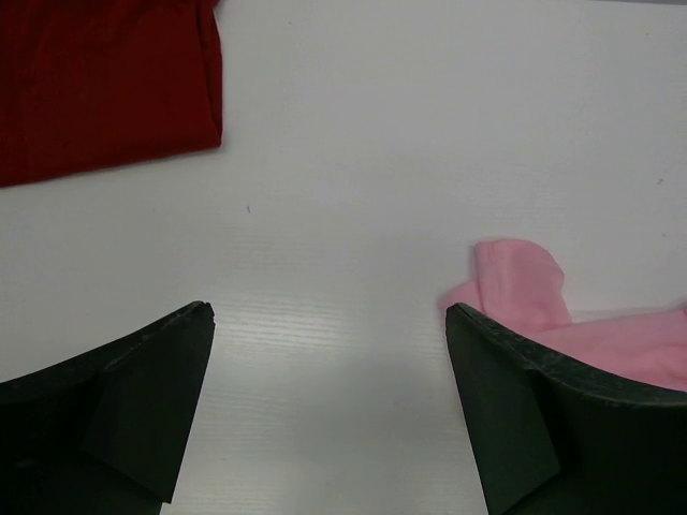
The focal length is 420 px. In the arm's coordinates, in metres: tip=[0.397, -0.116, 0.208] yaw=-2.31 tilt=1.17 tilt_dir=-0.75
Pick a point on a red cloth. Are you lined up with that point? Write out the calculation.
Red cloth: at (111, 83)
Going straight down, the gripper lands at: (335, 351)
Gap right in the picture ≈ -0.194 m
Gap up in the picture ≈ 0.224 m
Picture right, in the arm's axes = (cos(yaw), sin(yaw)) = (cos(-2.31), sin(-2.31)) = (-0.674, -0.739)
Picture up, in the arm's axes = (-sin(yaw), cos(yaw)) = (0.739, -0.674)
Move = gap right × picture right + gap up × picture up = -0.194 × (-0.674, -0.739) + 0.224 × (0.739, -0.674) = (0.296, -0.008) m
Target = tip + move = (0.397, -0.116) + (0.296, -0.008) = (0.693, -0.124) m
Distance to move = √(0.296² + (-0.008)²) = 0.296 m
Lined up (within 0.02 m)? 0.296 ≥ 0.02, so no
